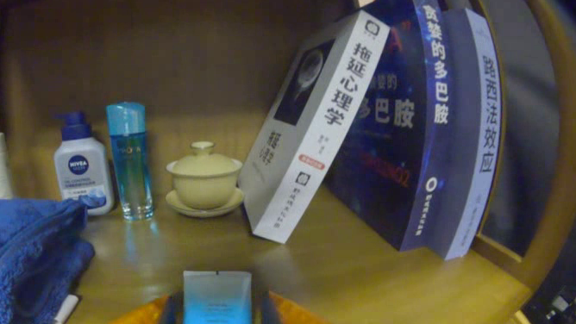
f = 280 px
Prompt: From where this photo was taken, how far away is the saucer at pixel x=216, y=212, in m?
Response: ~0.274 metres

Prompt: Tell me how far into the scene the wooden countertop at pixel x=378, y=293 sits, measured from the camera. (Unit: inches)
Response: ~6.9 inches

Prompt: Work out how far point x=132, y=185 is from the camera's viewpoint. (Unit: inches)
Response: ~10.2 inches

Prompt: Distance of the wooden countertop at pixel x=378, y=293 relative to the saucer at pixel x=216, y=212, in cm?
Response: ~17.8 centimetres

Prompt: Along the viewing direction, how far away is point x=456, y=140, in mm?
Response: ~206 millimetres

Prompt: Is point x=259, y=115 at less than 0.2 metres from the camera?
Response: no

